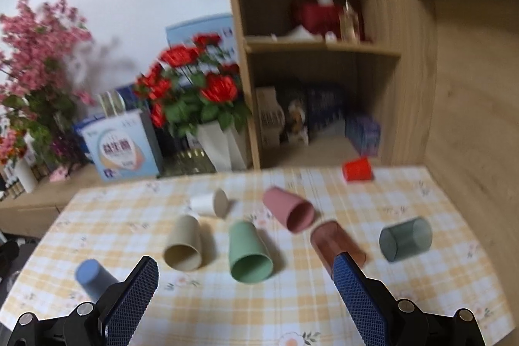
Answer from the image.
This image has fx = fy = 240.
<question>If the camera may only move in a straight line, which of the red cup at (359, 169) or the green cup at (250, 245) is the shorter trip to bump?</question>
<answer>The green cup</answer>
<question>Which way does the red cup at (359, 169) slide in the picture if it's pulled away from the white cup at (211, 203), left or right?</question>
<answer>Right</answer>
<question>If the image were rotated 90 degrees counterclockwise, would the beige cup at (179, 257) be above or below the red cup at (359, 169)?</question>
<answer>Below</answer>
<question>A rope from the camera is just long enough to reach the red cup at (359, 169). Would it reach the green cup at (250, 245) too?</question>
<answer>Yes</answer>
